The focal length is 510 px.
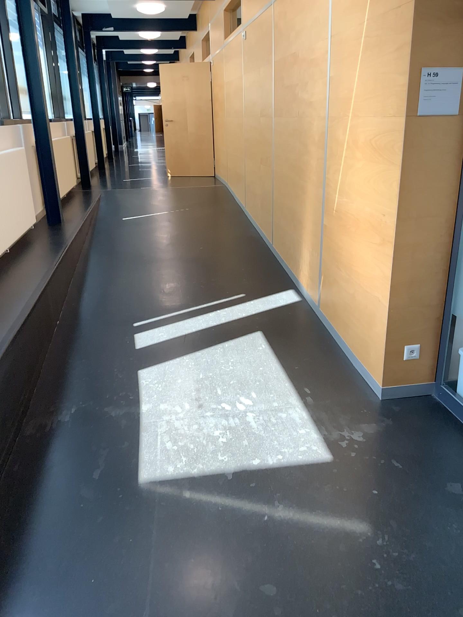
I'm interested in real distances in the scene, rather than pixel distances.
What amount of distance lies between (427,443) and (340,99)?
213 centimetres

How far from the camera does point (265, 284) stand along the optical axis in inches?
184

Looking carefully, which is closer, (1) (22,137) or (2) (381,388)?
(2) (381,388)

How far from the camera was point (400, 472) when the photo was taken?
7.81ft

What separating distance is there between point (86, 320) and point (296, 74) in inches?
103

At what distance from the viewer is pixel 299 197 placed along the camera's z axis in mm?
4305

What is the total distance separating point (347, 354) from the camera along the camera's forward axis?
3.48 meters

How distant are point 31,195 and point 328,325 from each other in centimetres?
298

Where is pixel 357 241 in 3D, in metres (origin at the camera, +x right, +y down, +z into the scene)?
(0.79, -0.38, 3.21)

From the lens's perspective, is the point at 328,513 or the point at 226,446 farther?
the point at 226,446

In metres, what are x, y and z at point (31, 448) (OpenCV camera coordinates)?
(-1.01, 0.75, 2.62)

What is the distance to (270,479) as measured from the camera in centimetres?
236

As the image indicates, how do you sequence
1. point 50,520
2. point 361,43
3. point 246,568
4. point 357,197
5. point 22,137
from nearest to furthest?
point 246,568 < point 50,520 < point 361,43 < point 357,197 < point 22,137

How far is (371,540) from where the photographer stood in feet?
6.61

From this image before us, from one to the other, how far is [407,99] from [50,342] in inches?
108

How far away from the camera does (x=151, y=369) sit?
3379mm

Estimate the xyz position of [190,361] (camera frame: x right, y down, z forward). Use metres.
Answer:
(-0.27, 0.40, 3.47)

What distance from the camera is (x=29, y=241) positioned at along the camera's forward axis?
15.1 feet

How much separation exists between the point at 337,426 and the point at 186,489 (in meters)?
0.91

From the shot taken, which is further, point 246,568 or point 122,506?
point 122,506

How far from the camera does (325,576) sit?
1865mm

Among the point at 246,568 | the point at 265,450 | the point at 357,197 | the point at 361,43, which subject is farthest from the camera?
the point at 357,197

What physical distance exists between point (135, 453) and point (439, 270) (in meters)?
1.86
